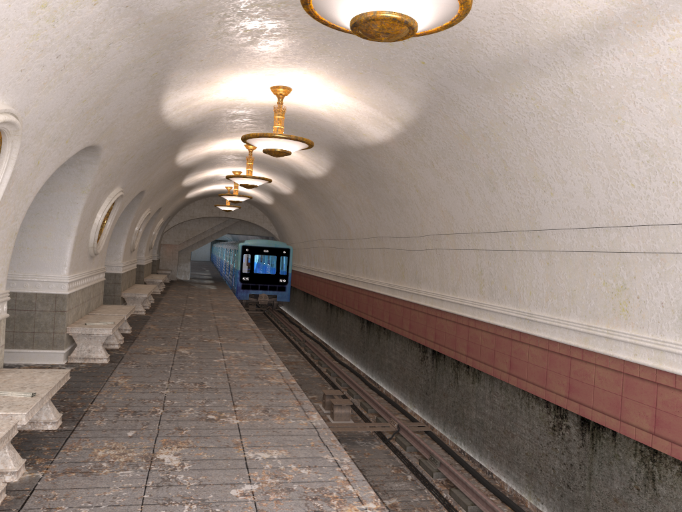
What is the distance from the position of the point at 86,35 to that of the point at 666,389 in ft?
17.5

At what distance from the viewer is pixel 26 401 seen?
4.49 metres

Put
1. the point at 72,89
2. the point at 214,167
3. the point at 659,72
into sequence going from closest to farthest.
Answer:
the point at 659,72 → the point at 72,89 → the point at 214,167

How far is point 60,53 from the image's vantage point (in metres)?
4.18

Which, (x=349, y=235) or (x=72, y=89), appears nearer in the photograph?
(x=72, y=89)

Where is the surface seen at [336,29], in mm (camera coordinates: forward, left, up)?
(3843, 28, 1476)

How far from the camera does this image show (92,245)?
30.9 feet

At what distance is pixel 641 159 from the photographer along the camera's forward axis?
188 inches

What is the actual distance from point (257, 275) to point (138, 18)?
18.9 meters

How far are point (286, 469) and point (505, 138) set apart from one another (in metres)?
3.99

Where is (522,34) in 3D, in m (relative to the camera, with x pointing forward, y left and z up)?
(4.78, -1.47, 1.79)

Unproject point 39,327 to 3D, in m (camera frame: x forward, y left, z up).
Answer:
(8.14, 4.15, -0.98)

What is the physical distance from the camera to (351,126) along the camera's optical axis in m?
9.21

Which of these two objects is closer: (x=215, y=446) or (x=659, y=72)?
(x=659, y=72)

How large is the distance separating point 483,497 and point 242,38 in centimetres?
554

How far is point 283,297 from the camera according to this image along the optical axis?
23.6 meters

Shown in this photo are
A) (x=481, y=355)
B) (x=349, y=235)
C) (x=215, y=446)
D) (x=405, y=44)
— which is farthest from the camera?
(x=349, y=235)

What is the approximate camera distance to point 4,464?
4237 millimetres

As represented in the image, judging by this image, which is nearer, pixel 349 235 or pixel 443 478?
pixel 443 478

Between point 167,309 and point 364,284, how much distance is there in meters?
5.59

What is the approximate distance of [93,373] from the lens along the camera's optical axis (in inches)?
306

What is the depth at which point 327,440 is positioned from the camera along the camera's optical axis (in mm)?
5607

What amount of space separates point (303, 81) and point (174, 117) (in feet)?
6.78
